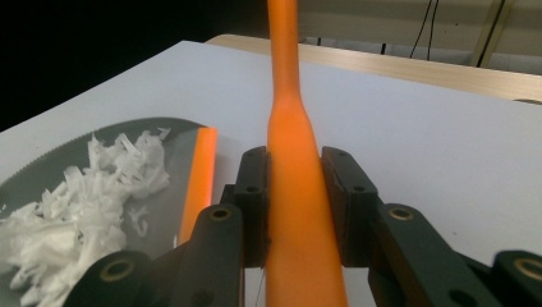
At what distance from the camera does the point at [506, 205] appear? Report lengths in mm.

191

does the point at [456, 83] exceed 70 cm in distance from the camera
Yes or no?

no

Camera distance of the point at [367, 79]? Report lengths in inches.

13.4

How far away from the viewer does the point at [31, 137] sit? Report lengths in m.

0.358

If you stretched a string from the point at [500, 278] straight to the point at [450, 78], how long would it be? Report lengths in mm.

369

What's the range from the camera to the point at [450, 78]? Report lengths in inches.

13.9

